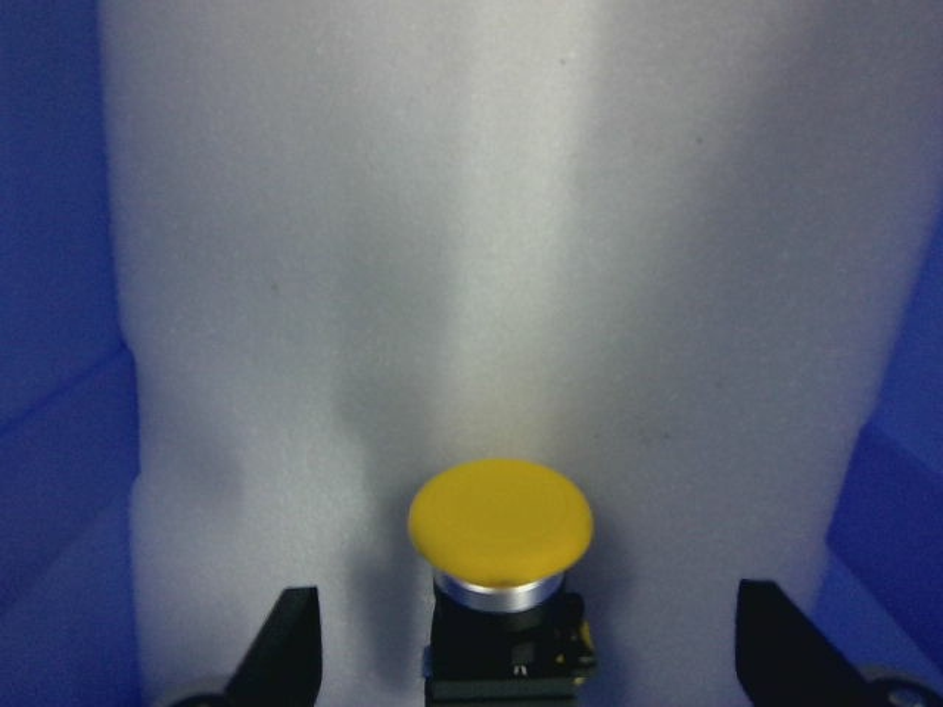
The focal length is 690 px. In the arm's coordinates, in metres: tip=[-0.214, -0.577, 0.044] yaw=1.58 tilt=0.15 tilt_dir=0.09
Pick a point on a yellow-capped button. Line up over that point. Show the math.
Yellow-capped button: at (498, 523)
Where the gripper would land: (524, 600)
Error right in the picture ≈ -0.006 m
Error up in the picture ≈ 0.026 m
Picture right, in the arm's axes = (cos(yaw), sin(yaw)) = (cos(1.58), sin(1.58)) = (-0.009, 1.000)
Picture up, in the arm's axes = (-sin(yaw), cos(yaw)) = (-1.000, -0.009)
Move = error right × picture right + error up × picture up = -0.006 × (-0.009, 1.000) + 0.026 × (-1.000, -0.009) = (-0.026, -0.006) m
Target = tip + move = (-0.214, -0.577) + (-0.026, -0.006) = (-0.240, -0.583) m
Length of the move = √((-0.026)² + (-0.006)²) = 0.027 m
Lined up before the move (within 0.02 m)? 0.027 ≥ 0.02, so no
